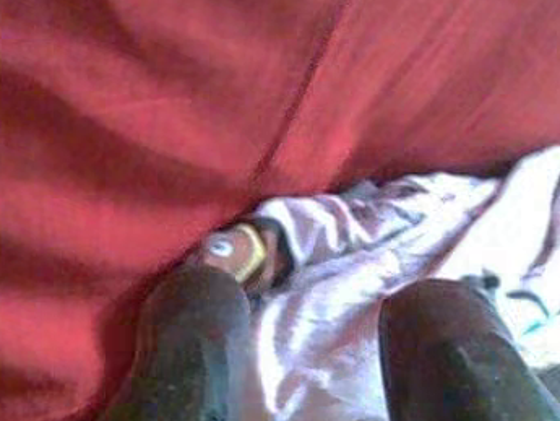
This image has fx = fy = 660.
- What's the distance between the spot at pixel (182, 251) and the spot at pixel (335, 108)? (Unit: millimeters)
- 115 mm.
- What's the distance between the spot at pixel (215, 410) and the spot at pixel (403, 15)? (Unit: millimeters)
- 297 mm.
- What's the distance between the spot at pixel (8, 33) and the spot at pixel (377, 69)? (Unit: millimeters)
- 213 mm.
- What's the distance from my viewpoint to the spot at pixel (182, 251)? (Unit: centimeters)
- 37.0 cm.
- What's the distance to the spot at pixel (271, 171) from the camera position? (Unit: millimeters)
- 369 mm.
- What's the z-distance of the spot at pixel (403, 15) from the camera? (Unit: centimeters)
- 33.2 cm.
